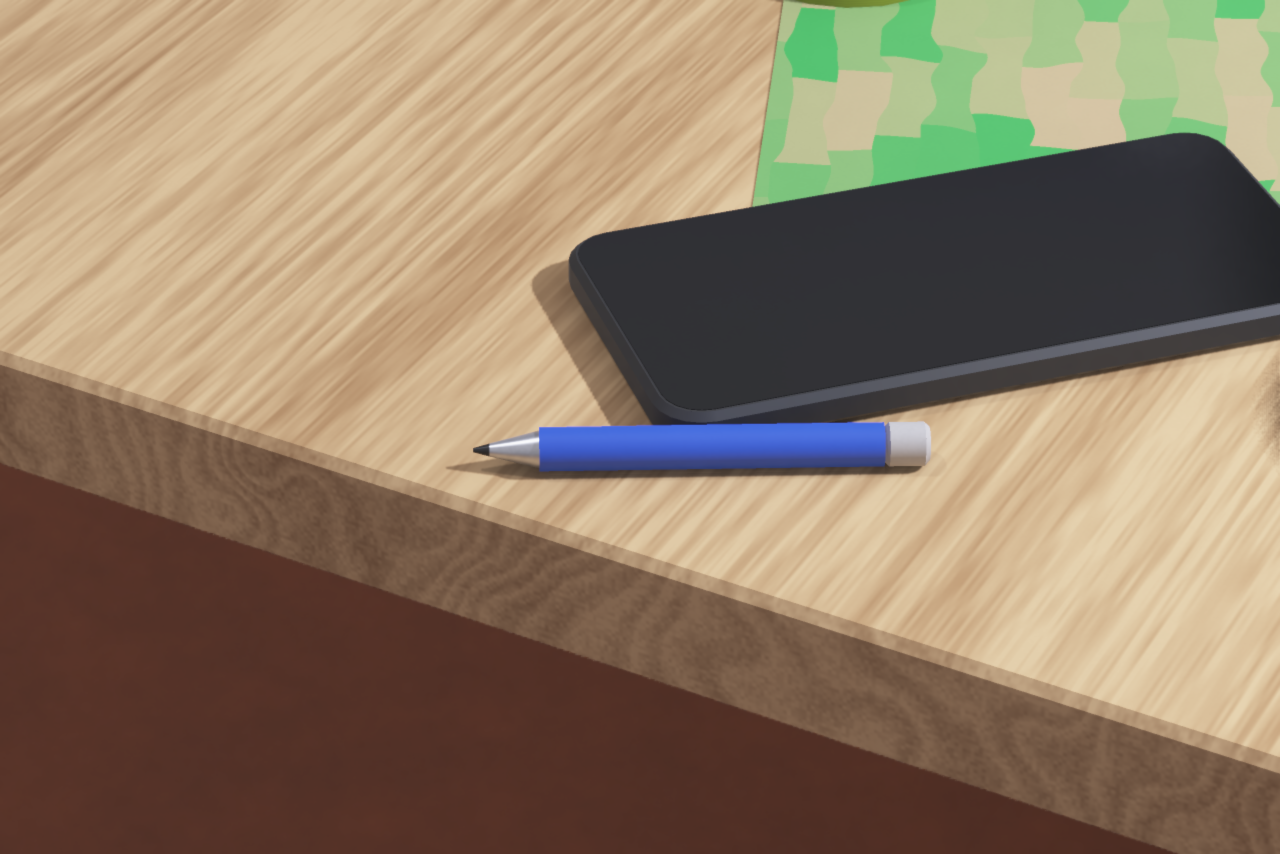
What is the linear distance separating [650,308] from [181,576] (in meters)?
1.245

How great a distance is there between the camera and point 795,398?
777mm

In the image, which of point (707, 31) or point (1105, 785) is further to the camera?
point (707, 31)

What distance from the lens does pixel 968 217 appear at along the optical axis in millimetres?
832

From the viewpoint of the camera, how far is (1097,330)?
0.796m

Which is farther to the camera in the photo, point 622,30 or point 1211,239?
point 622,30

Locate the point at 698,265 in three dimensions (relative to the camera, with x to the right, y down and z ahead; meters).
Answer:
(0.012, -0.034, 0.816)

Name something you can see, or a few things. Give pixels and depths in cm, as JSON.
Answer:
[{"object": "pen", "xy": [717, 446], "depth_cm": 76.5}]

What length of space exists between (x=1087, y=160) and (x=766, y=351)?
0.342ft

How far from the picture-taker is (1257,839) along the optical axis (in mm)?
707

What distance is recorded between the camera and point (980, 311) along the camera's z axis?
31.56 inches

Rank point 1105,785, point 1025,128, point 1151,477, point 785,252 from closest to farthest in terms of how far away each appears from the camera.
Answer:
1. point 1105,785
2. point 1151,477
3. point 785,252
4. point 1025,128

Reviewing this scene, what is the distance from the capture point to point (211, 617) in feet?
6.533

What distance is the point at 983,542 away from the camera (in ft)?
2.463

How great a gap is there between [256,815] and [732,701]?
1.136 metres

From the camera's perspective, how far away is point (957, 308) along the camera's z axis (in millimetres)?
803

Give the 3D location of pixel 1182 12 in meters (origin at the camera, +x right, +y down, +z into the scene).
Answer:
(0.128, -0.098, 0.924)

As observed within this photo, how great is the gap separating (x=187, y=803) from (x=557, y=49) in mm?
1017
